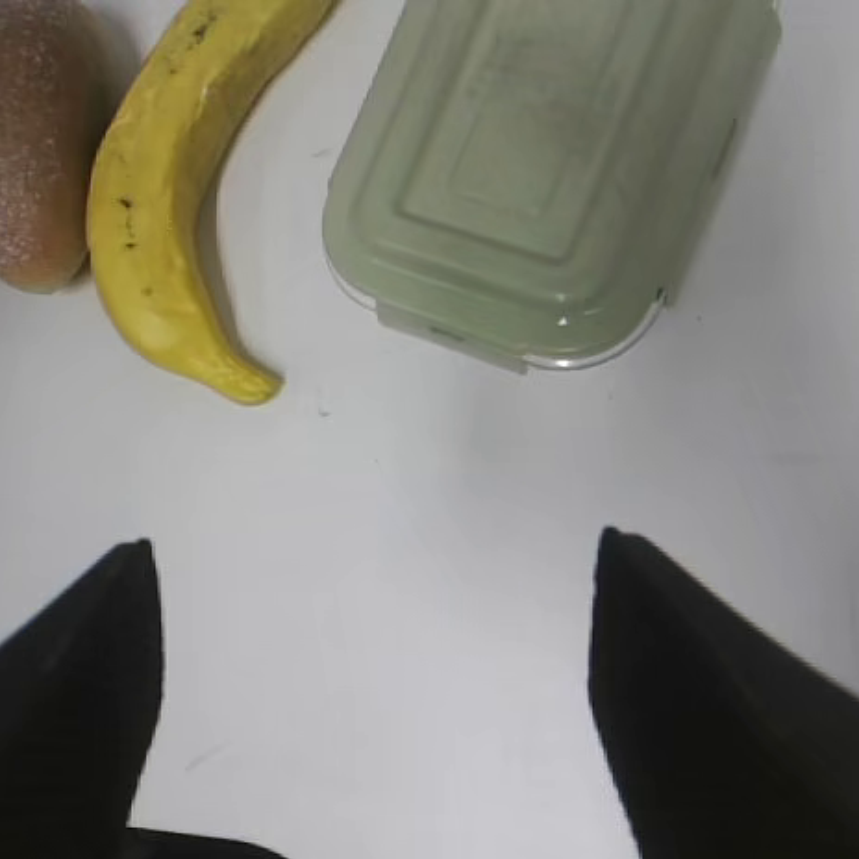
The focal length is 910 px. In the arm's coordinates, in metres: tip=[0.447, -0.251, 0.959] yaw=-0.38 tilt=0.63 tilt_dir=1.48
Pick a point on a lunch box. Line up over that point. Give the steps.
Lunch box: at (554, 167)
Going straight down, the gripper lands at: (477, 583)
Error right in the image: about 0.029 m
Error up in the image: about 0.114 m
Image right, in the arm's axes = (cos(yaw), sin(yaw)) = (cos(-0.38), sin(-0.38)) = (0.929, -0.371)
Image up, in the arm's axes = (-sin(yaw), cos(yaw)) = (0.371, 0.929)
Move = error right * image right + error up * image up = 0.029 * (0.929, -0.371) + 0.114 * (0.371, 0.929) = (0.069, 0.095) m
Goal = tip + move = (0.447, -0.251) + (0.069, 0.095) = (0.516, -0.156) m
Length of the move = sqrt(0.069^2 + 0.095^2) = 0.117 m
Lined up before moving (within 0.02 m)? 0.117 >= 0.02, so no
